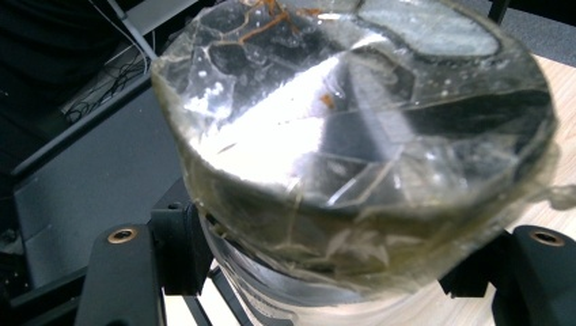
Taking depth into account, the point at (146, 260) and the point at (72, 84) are 210.4 cm apart.
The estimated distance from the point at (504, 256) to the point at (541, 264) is 1.2 cm.
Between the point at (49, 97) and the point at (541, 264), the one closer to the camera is the point at (541, 264).
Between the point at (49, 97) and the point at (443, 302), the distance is 207.8 cm.
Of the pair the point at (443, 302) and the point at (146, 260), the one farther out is the point at (443, 302).
